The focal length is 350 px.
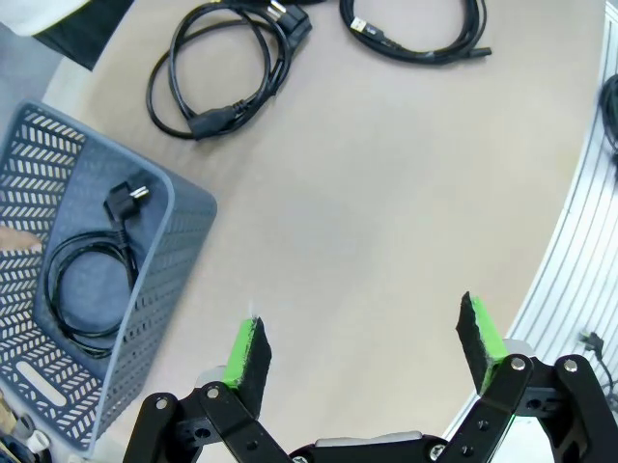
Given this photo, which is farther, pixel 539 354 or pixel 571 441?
pixel 539 354

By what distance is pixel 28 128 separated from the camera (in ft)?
0.864

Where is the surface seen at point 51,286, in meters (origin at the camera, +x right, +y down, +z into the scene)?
(-0.345, 0.066, 0.374)

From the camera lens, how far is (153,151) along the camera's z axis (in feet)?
1.173

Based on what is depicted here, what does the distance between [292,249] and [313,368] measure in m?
0.131

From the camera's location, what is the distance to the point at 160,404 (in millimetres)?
91

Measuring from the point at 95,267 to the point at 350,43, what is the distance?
15.35 inches

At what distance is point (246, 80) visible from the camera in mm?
346

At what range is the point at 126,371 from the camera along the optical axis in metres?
0.283

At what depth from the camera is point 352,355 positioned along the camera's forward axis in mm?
354

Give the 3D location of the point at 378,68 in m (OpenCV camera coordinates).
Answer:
(0.071, -0.178, 0.336)

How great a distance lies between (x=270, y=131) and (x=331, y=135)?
6.2 cm

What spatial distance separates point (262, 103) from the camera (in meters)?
0.331

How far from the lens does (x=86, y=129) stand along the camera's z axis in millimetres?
231

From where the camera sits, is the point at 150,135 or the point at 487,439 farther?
the point at 150,135

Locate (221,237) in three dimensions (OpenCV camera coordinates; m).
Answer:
(-0.092, 0.001, 0.357)

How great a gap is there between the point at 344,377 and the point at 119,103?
41.1 cm

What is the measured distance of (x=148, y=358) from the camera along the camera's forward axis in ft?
1.123

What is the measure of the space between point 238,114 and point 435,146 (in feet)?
0.664

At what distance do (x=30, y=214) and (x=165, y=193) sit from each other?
0.180 meters

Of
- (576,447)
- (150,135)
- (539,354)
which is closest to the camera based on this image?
(576,447)

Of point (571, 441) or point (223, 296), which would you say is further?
point (223, 296)

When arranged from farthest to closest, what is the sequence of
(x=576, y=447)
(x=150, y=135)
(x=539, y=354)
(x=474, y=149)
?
(x=539, y=354) > (x=150, y=135) > (x=474, y=149) > (x=576, y=447)
